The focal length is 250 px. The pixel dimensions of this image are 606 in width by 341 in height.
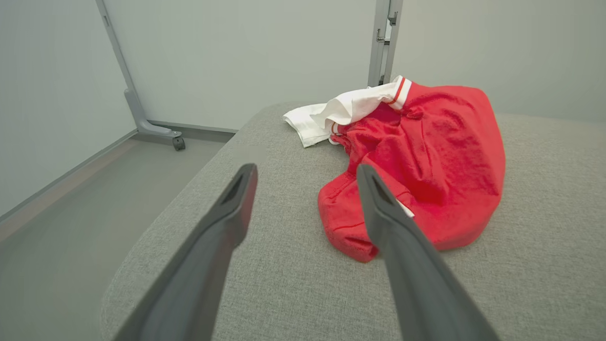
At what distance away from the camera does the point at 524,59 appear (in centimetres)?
59.6

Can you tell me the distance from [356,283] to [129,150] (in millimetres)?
1122

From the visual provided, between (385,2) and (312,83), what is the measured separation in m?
0.284

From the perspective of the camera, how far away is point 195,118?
0.960 meters

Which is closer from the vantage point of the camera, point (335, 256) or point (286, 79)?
point (335, 256)

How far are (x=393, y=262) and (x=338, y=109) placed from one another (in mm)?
234

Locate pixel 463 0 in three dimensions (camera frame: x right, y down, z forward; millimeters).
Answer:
(378, -400, 559)

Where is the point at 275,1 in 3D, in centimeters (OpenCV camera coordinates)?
(-7.5, -46.0, 65.2)

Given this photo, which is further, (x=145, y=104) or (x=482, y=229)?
(x=145, y=104)

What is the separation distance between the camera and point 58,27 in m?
0.653

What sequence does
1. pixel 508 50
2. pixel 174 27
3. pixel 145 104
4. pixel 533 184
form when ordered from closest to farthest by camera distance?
1. pixel 533 184
2. pixel 508 50
3. pixel 174 27
4. pixel 145 104

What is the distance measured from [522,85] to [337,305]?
0.772 m

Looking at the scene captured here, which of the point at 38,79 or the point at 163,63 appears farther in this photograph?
the point at 163,63

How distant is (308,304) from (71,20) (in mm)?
1008

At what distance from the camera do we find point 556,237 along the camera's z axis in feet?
0.680

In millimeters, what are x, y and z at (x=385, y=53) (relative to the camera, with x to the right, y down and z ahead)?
(227, -321, 671)

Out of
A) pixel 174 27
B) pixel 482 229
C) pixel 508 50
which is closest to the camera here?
pixel 482 229

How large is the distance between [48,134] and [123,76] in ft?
1.034

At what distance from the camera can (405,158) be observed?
23.2 centimetres

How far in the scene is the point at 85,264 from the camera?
0.615 metres

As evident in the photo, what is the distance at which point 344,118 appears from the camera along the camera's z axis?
279 millimetres

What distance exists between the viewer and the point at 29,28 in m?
0.591

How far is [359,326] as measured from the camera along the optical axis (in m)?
0.179
